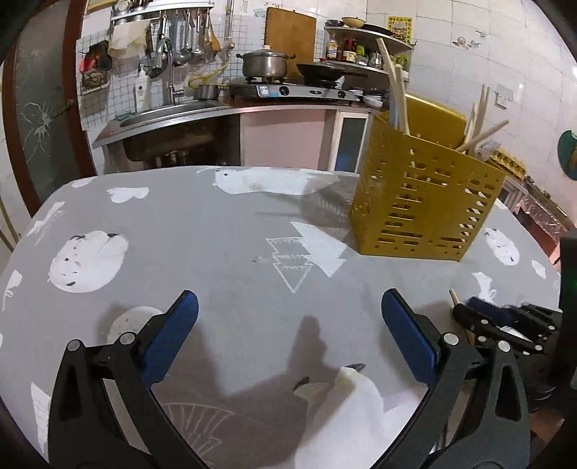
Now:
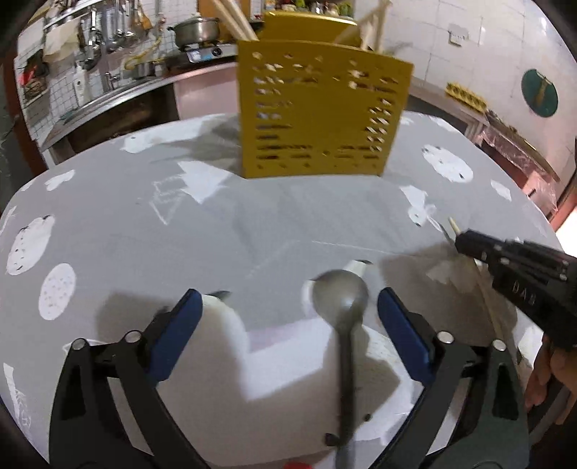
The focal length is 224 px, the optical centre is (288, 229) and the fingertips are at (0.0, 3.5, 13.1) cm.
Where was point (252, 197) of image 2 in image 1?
[372, 276]
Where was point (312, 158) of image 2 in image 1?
[419, 245]
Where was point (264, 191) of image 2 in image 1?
[380, 271]
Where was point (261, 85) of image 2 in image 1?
[407, 180]
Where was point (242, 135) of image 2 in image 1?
[368, 215]
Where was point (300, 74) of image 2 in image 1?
[436, 175]
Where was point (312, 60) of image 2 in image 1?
[448, 165]
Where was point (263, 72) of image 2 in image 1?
[412, 169]
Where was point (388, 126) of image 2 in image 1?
[476, 223]
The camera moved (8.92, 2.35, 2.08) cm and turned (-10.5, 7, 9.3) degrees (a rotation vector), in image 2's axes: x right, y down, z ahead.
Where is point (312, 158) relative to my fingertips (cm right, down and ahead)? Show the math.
Same point in image 1: (419, 245)
Lens distortion: too large to triangulate
Depth: about 20.4 cm
Right of the camera: about 2.3 cm
Down from the camera: about -6.8 cm
Offset = (right, down, depth) - fingertips = (2.3, -6.8, 20.4) - (0.0, 3.5, 13.1) = (2.3, -10.3, 7.3) cm
Would the fingertips close on that exact spot? no
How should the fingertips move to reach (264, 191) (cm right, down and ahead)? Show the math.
Same point in image 1: (380, 271)
Lens distortion: too large to triangulate
Depth: about 19.8 cm
Right of the camera = (x - centre x) * depth / focal length = (264 - 288) * 19.8 / 224 = -2.1 cm
Down from the camera = (y - centre y) * depth / focal length = (191 - 229) * 19.8 / 224 = -3.4 cm
Offset = (right, down, depth) - fingertips = (-2.1, -3.4, 19.8) - (0.0, 3.5, 13.1) = (-2.1, -6.9, 6.7) cm
Would the fingertips close on that exact spot? no
